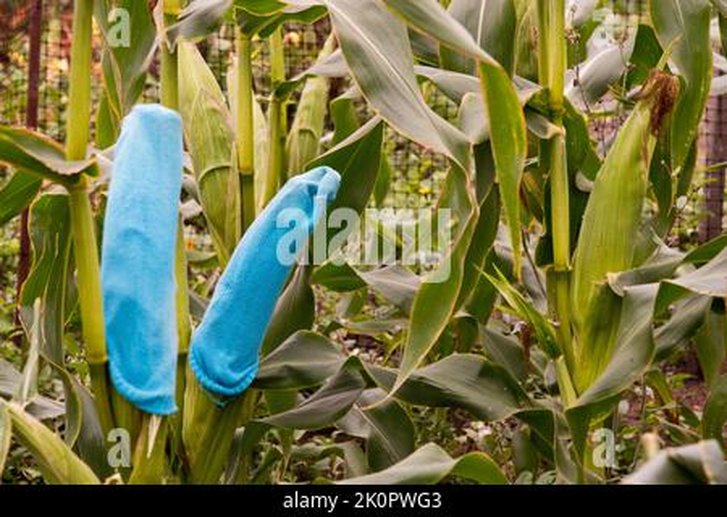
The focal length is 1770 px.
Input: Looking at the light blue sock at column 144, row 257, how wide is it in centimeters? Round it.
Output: 5
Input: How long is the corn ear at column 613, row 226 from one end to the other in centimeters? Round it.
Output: 27
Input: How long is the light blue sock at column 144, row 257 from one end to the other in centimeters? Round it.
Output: 23
